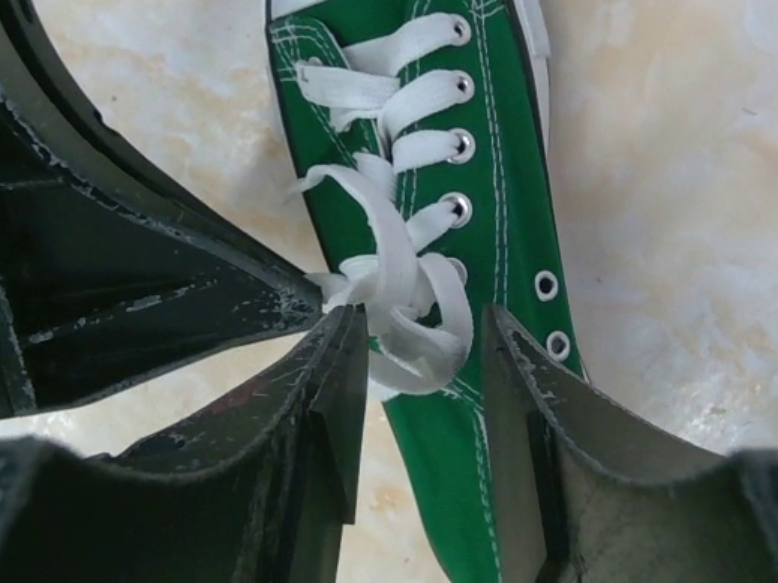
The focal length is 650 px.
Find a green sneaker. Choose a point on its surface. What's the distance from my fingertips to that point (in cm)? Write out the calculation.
Where the fingertips would meet: pixel (419, 317), depth ≈ 14.9 cm
Green sneaker: pixel (406, 32), depth ≈ 17.7 cm
Forward = object depth - fingertip depth = 17.7 - 14.9 = 2.8 cm
Right of the fingertips ≈ -0.4 cm
Down from the fingertips ≈ -7.4 cm
Distance = sqrt(forward^2 + right^2 + down^2) = sqrt(2.8^2 + (-0.4)^2 + (-7.4)^2) = 7.9 cm
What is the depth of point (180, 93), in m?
0.256
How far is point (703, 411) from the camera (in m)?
0.213
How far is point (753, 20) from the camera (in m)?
0.205
